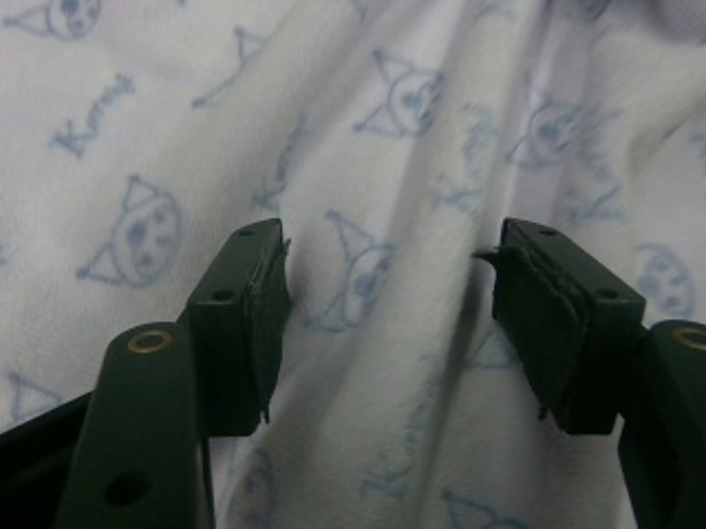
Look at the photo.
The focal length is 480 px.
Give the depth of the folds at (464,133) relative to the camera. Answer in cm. 11.4
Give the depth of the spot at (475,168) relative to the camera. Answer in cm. 11.1
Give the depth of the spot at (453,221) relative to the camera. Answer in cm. 10.7
